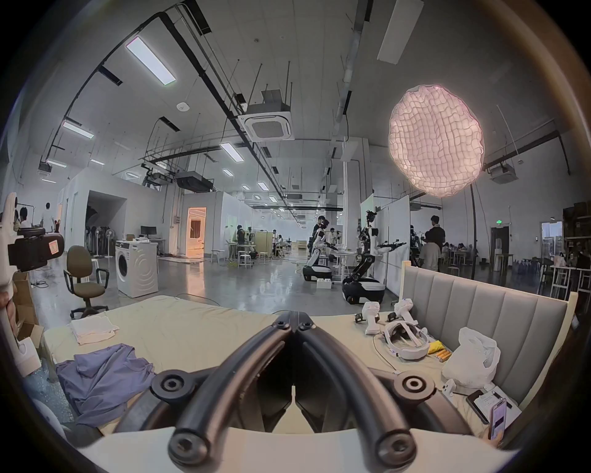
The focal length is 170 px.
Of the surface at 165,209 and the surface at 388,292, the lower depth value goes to the surface at 388,292.
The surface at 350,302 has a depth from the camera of 8.6 ft.
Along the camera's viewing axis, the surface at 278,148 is 23.5 ft out.
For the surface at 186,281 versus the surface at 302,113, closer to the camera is the surface at 186,281.
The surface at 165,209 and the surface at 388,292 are 28.4 ft apart.
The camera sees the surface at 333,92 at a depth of 12.5 ft.
